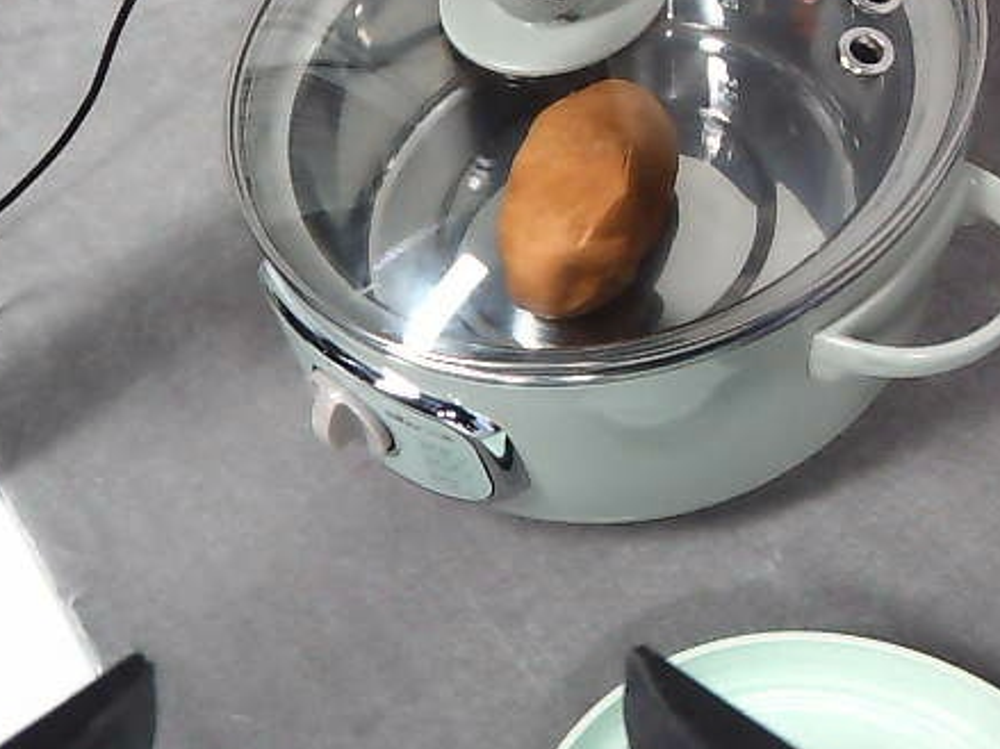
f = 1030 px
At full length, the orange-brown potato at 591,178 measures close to 8.9 cm.
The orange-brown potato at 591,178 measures 6.0 cm across.
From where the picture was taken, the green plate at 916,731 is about 34.3 cm away.
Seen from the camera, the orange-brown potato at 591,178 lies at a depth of 35.9 cm.
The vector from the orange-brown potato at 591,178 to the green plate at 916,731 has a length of 21.6 cm.
